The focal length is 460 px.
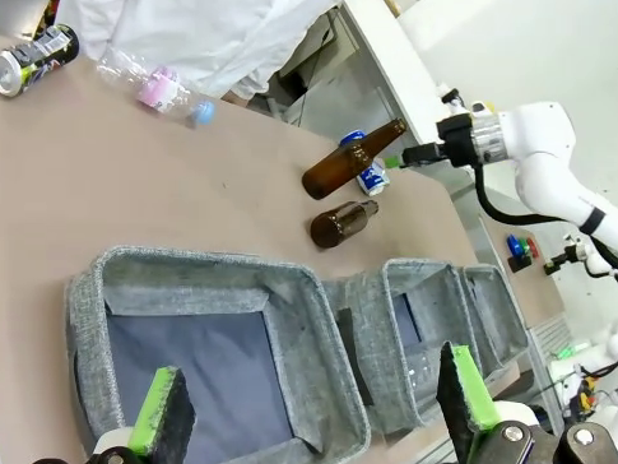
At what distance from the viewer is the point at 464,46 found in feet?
6.94

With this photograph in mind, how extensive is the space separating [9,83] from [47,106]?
6.3 cm

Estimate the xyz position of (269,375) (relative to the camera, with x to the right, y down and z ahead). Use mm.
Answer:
(-44, 162, 506)

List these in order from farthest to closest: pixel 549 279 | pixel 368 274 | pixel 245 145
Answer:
pixel 549 279
pixel 245 145
pixel 368 274

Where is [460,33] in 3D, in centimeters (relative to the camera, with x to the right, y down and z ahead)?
(74.0, -96.3, 202.8)

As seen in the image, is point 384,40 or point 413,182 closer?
point 413,182

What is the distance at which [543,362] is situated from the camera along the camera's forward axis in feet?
5.76

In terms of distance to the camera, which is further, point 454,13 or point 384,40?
point 454,13

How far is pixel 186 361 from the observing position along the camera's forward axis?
1.432ft

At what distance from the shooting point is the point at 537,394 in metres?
1.72

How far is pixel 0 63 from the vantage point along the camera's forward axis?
381mm

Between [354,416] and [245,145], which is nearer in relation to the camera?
[354,416]

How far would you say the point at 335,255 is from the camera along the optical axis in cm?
72.5

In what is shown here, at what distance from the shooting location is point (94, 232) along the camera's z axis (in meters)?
0.43

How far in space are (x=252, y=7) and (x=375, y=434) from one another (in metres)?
0.63

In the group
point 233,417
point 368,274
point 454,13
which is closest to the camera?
point 233,417

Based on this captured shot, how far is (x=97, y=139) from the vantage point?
486 millimetres

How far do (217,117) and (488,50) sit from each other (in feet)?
6.58

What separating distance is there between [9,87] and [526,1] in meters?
2.23

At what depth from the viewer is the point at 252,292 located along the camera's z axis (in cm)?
53.8

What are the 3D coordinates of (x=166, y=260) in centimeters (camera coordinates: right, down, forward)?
(-12.8, 2.5, 40.3)

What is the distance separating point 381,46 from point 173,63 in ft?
3.85

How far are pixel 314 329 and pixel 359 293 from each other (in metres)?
0.08
